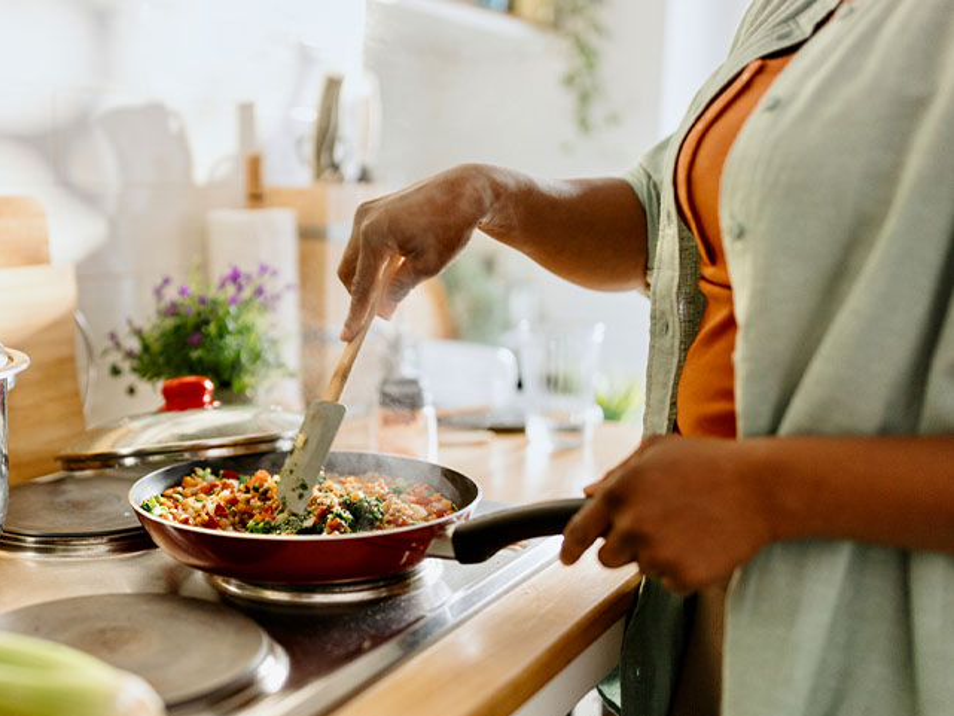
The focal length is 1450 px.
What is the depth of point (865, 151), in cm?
80.2
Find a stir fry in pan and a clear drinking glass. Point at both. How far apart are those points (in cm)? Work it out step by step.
Stir fry in pan: pixel (320, 511), depth ≈ 99.5 cm
Clear drinking glass: pixel (561, 381), depth ≈ 152.2 cm
Gap across the image ≈ 26.6 cm
Depth gap = 152.2 - 99.5 = 52.7 cm
Distance = sqrt(gap across the image^2 + depth gap^2) = sqrt(26.6^2 + 52.7^2) = 59.0 cm
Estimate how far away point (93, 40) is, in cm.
135.7
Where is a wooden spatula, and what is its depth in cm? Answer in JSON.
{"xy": [325, 416], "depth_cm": 101.7}
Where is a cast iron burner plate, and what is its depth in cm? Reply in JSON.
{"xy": [159, 642], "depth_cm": 85.6}
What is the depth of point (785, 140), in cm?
82.0
